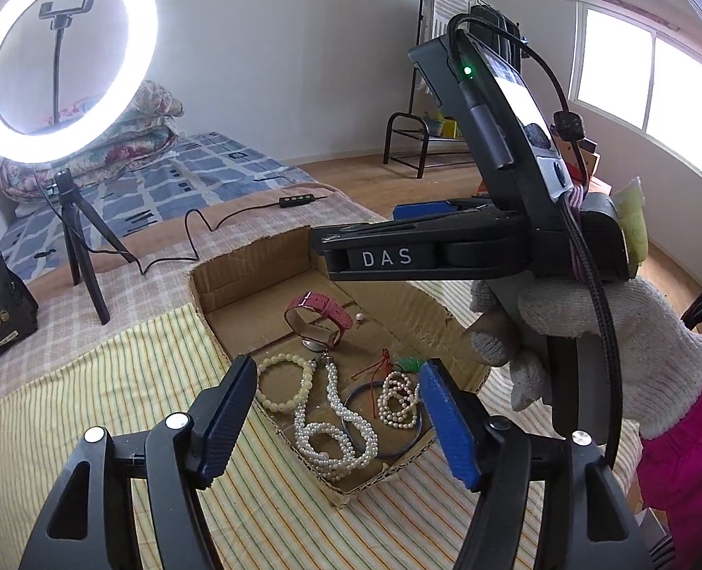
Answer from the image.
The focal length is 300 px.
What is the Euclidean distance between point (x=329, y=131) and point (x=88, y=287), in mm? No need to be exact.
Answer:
1814 millimeters
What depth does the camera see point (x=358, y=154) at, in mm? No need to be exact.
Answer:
2020 millimeters
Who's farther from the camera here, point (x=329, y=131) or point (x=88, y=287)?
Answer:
point (x=329, y=131)
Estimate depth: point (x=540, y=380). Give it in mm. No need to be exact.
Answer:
122 millimeters
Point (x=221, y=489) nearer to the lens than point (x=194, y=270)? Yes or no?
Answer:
yes
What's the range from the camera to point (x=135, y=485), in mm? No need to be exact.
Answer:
154 millimeters
